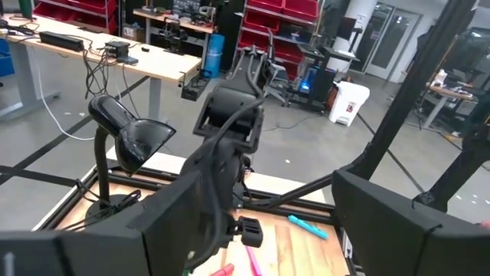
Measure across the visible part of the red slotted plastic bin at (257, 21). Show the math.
Physical size ~ 58.7 cm
Edges: (245, 17), (279, 28)
Size in pixels = sqrt((279 - 245)**2 + (28 - 17)**2) = 36 px
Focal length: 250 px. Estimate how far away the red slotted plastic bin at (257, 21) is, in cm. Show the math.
Distance = focal length * physical size / size in pixels = 250 * 58.7 / 36 = 407.6 cm
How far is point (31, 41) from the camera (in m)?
1.704
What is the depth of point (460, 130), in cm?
475.5
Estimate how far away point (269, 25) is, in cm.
413.4
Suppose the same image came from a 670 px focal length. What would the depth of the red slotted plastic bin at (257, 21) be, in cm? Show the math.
Distance = focal length * physical size / size in pixels = 670 * 58.7 / 36 = 1092.5 cm
